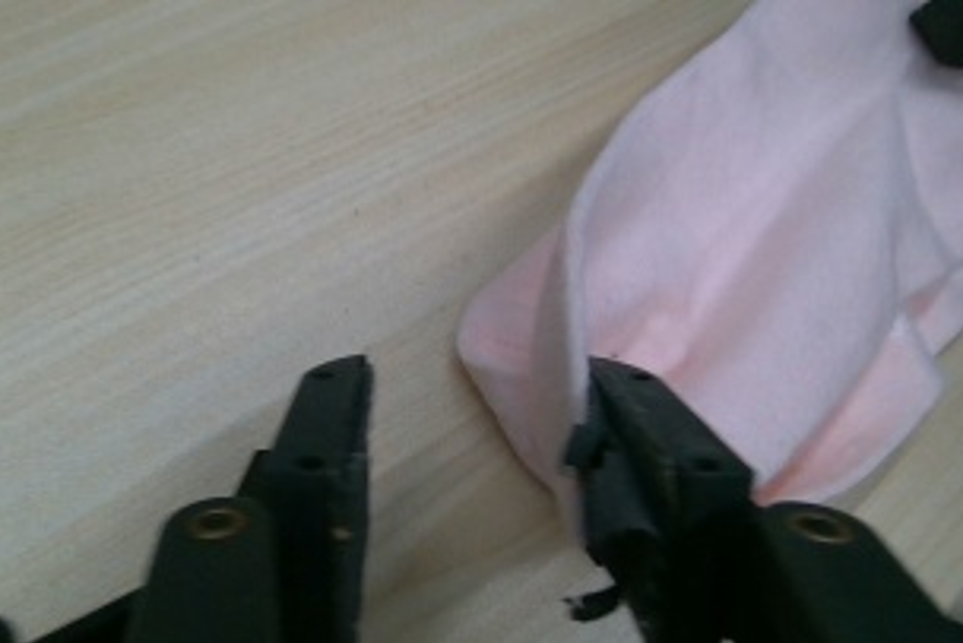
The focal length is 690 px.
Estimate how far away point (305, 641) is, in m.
0.077
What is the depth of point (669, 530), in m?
0.073
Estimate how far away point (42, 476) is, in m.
0.116
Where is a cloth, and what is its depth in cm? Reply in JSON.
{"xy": [828, 194], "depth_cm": 14.0}
